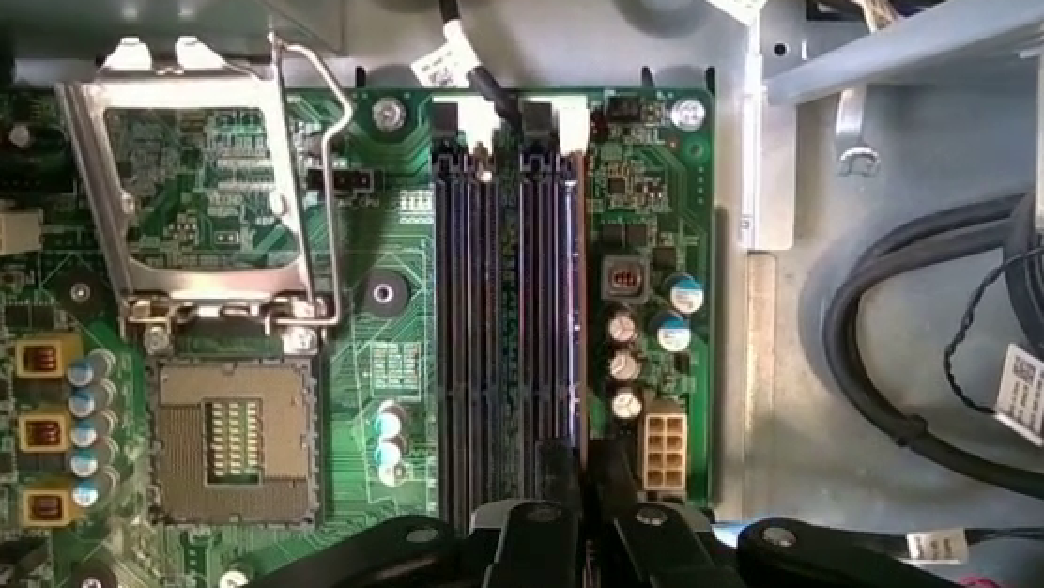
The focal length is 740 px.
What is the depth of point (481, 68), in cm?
17.5
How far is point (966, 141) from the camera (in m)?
0.192
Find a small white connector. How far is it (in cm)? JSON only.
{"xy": [663, 444], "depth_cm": 17.2}
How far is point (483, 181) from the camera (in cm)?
16.8
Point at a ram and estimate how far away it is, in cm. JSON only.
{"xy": [573, 314], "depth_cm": 16.8}
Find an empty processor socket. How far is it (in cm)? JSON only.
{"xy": [230, 440], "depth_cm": 18.2}
